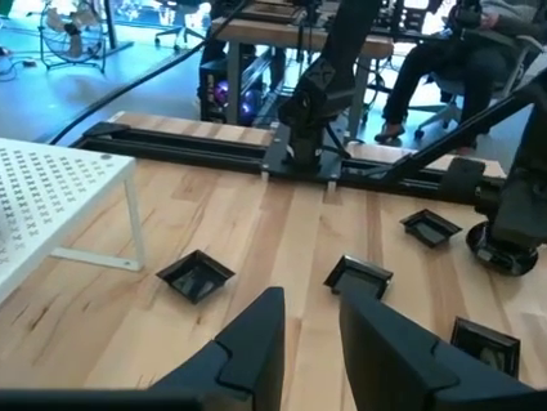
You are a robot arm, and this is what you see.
Question: Quick check: fingertips to the small square glossy black plate @ (355, 275), along the approach axis, how far?
[A] 342 millimeters
[B] 594 millimeters
[C] 197 millimeters
Answer: A

Question: Is the small square glossy black plate @ (355, 275) on the left or right of the gripper as seen in the photo?
[A] left
[B] right
Answer: B

